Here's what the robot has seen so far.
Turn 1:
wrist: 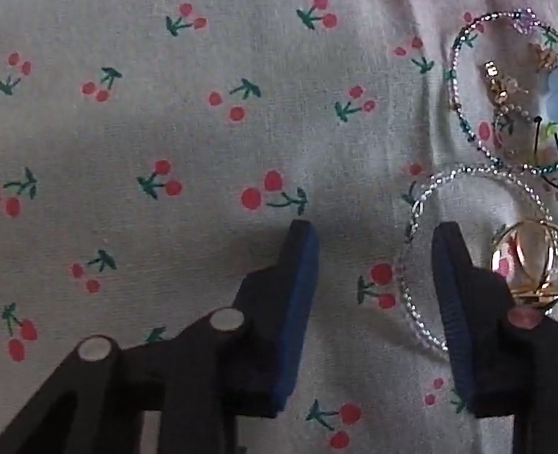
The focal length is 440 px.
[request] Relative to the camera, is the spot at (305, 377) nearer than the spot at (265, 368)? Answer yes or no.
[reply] no
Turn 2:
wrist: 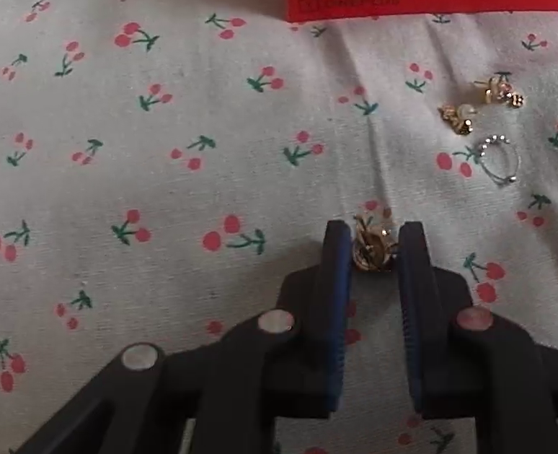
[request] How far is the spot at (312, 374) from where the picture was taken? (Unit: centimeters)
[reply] 7.6 centimeters
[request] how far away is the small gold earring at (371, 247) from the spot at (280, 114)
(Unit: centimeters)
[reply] 5.2 centimeters
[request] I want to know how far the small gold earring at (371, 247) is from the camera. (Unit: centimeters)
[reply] 12.5 centimeters
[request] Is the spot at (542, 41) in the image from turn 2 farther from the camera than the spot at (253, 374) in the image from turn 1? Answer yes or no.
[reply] yes
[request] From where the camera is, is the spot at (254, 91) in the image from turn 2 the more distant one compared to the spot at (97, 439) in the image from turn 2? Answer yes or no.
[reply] yes
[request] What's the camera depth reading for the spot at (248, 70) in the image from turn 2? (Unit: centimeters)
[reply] 14.7 centimeters
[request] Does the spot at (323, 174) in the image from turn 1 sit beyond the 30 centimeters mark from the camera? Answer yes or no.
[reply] no
